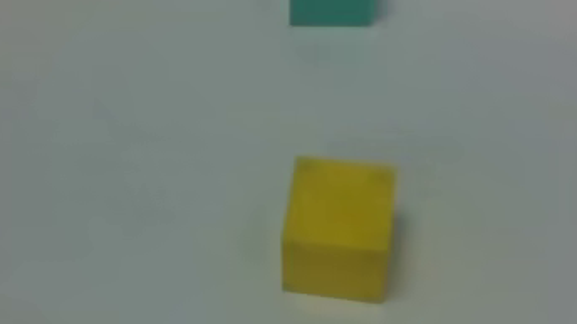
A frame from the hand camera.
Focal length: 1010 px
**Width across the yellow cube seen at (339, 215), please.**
around 3.9 cm

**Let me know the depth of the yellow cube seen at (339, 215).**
around 37.4 cm

